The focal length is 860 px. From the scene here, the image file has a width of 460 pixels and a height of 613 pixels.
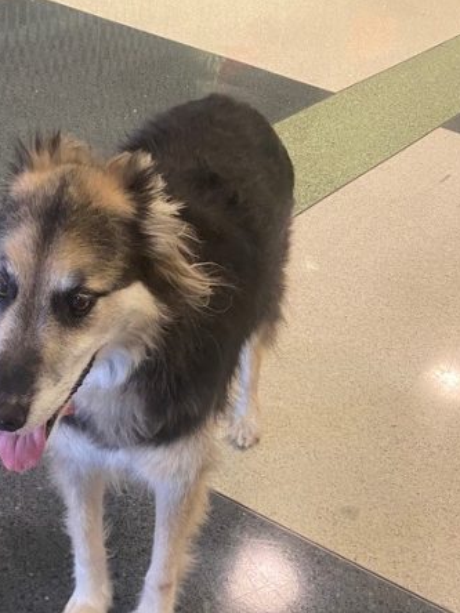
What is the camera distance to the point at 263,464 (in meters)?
2.09

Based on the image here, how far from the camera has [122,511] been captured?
192 centimetres

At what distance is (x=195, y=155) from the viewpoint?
176cm

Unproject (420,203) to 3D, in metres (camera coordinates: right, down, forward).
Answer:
(0.74, -0.39, 3.45)

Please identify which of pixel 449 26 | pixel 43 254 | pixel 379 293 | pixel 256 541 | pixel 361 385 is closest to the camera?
pixel 43 254

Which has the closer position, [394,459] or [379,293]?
[394,459]

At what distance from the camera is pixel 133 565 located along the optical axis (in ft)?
5.86

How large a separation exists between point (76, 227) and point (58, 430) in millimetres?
412

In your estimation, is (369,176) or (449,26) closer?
(369,176)

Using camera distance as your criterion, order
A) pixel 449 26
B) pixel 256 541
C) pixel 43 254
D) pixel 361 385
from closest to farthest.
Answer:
pixel 43 254, pixel 256 541, pixel 361 385, pixel 449 26

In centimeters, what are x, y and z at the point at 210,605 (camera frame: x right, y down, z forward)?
(-4, 61, 171)

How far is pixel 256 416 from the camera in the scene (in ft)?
7.10

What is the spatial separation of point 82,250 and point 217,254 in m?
0.35

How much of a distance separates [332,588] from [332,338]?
956 mm

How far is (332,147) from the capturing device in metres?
3.79

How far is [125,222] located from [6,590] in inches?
32.9

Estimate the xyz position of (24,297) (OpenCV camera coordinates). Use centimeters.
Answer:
(-30, -1, 125)

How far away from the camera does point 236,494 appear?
200 cm

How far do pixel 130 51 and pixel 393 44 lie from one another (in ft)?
5.13

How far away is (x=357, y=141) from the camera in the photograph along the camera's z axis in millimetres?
3872

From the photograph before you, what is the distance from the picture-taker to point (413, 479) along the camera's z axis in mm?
2098

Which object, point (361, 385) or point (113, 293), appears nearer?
point (113, 293)

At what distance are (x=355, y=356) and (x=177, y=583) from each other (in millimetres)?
1089
